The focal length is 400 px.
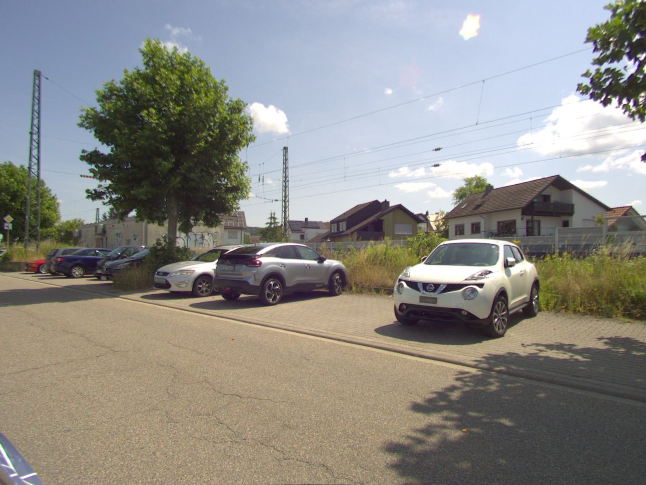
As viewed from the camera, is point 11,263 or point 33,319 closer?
point 33,319

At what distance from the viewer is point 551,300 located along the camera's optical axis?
30.5ft

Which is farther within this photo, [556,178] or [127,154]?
[556,178]

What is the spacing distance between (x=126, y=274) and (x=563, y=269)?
13.7m

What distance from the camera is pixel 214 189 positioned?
15.9m

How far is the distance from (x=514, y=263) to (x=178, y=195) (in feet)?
38.4

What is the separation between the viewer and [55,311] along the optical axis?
31.7ft

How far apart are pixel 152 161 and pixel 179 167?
1043 mm

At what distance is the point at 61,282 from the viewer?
17.8m

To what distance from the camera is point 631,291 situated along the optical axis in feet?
28.1

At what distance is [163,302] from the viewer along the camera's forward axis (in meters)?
10.8

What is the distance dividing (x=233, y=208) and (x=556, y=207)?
3947 centimetres

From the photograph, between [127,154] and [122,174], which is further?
[122,174]

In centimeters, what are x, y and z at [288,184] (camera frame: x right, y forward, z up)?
(-375, 4308, 598)

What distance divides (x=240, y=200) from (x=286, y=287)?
743 centimetres

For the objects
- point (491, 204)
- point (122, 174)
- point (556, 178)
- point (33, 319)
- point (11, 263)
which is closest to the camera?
point (33, 319)

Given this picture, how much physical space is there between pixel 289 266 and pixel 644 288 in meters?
7.76

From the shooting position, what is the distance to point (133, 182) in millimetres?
13792

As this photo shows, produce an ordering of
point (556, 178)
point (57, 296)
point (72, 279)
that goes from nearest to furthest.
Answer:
point (57, 296), point (72, 279), point (556, 178)

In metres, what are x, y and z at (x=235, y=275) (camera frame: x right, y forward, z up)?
(-2.11, 9.72, -0.78)

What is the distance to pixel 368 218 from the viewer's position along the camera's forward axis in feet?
169

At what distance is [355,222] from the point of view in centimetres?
5097

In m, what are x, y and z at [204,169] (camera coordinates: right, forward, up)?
(-4.25, 14.32, 2.54)
